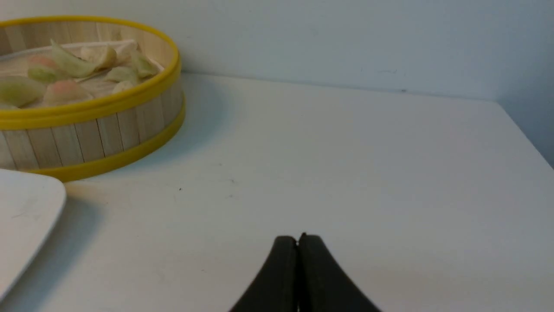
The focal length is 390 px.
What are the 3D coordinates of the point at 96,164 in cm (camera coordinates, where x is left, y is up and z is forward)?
(17.5, -0.1, 36.5)

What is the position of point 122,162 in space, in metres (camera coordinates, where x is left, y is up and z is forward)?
(0.158, 0.001, 0.382)

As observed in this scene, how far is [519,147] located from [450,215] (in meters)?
0.177

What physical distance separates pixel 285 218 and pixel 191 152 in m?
0.135

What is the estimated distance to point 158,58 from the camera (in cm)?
48.8

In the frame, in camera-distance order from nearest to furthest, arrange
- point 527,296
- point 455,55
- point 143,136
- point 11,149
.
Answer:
point 527,296
point 11,149
point 143,136
point 455,55

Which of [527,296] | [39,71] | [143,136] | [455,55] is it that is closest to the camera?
[527,296]

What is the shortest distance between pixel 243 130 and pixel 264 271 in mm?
372

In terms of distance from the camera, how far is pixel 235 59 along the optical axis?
55.4 cm

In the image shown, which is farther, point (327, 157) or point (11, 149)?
point (327, 157)

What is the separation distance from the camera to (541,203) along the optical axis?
0.381 m

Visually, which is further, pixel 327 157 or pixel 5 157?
pixel 327 157

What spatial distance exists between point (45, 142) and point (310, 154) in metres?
0.247

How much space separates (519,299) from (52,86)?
18.81 inches

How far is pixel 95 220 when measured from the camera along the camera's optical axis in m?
0.325

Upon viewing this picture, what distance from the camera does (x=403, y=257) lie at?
31.4 cm

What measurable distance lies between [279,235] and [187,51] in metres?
0.341

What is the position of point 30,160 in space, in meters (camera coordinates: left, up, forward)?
(0.219, 0.002, 0.339)

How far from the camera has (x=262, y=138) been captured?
0.445 metres

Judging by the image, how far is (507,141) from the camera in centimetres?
47.6

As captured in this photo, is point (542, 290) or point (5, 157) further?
point (5, 157)

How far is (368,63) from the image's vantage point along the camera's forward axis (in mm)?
544

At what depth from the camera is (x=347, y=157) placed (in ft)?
1.395
